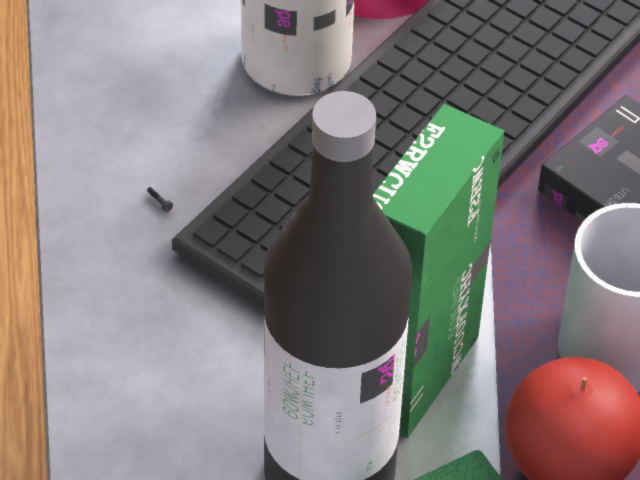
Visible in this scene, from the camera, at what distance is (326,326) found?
3.603 ft

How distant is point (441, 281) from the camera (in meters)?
1.199

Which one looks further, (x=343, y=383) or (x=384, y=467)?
(x=384, y=467)

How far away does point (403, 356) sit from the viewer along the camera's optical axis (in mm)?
1161

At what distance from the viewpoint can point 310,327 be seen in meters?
1.103

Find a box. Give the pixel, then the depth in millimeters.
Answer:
(443, 246), 1173 millimeters

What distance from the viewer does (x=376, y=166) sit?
139.3cm

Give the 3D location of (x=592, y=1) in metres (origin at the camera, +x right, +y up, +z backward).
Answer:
(0.185, 0.162, -1.488)

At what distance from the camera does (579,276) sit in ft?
4.094

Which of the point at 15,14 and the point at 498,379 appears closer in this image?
the point at 498,379

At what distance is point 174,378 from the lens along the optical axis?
1.303 m

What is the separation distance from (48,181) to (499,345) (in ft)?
1.016

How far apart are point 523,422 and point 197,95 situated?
362 mm

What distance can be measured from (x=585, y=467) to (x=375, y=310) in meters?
0.183

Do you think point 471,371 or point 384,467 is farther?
point 471,371

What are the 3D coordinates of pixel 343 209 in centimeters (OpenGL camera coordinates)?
(1.1, 1.5, -106.2)

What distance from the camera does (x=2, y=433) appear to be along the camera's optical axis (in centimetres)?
206.7

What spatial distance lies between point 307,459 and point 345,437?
3.2 cm
